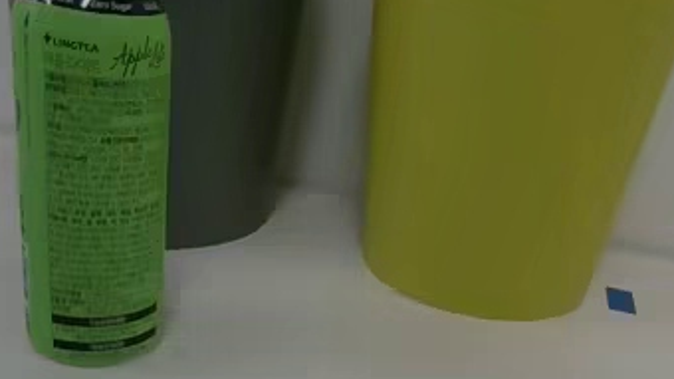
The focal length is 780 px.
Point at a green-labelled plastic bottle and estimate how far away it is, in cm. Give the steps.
Pixel: (90, 58)
Edge pixels: (18, 123), (167, 123)
Span in pixels = 167 - 18 = 149 px
True span: about 5.9 cm
Distance = focal length * true span / span in pixels = 780 * 5.9 / 149 = 30.9 cm
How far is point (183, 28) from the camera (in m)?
0.42
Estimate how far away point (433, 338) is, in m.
0.45
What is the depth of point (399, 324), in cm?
45.3
